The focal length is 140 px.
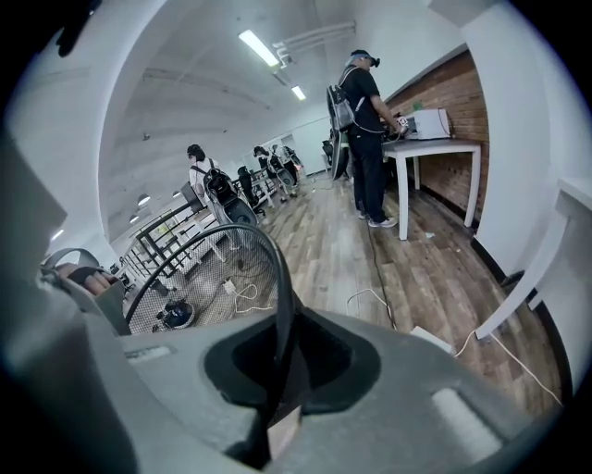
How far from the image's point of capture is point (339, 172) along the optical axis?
1221 millimetres

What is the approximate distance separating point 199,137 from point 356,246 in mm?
5441

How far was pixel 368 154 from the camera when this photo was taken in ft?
3.350

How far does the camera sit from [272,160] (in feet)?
10.558

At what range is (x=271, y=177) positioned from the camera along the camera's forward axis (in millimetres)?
3449

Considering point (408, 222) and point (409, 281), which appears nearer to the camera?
point (409, 281)

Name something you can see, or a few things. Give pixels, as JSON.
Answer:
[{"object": "mesh wall", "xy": [208, 278]}]

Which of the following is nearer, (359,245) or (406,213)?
(406,213)

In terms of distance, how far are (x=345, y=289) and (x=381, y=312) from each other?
0.968 feet

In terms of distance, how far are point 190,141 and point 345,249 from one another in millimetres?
5359

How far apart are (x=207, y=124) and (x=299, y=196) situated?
3941 mm

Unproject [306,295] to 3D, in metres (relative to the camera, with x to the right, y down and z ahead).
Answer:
(0.071, 0.444, 1.011)

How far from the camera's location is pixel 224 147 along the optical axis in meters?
4.124

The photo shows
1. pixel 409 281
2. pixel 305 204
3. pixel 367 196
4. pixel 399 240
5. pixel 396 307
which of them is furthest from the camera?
pixel 305 204

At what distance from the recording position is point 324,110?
13.078ft

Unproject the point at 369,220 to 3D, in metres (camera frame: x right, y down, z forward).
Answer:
(0.801, -0.184, 1.436)

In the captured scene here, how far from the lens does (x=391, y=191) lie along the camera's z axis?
1.933 metres

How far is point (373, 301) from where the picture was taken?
30.46 inches
